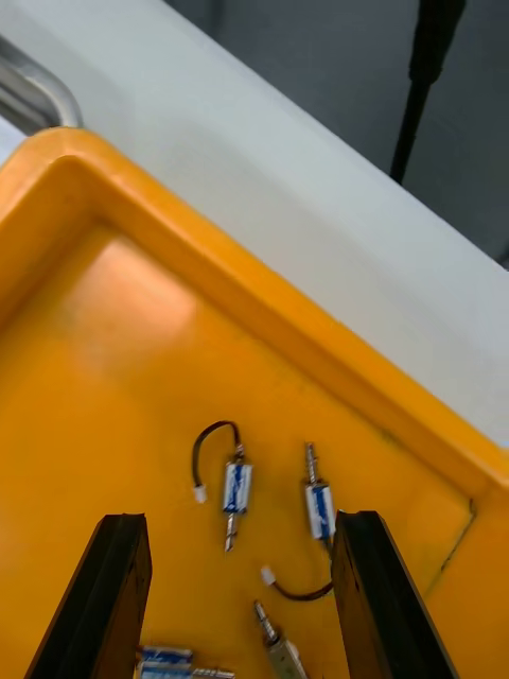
- the point at (288, 514) distance from lens: 251 mm
- depth gap the point at (117, 31) vs the point at (464, 649): 42 mm
- the point at (391, 351) z-depth: 272 mm
- the point at (323, 65) camera depth: 1105 mm
- depth reading for the point at (156, 581): 237 mm
- lens-to-point at (52, 555) distance: 230 mm
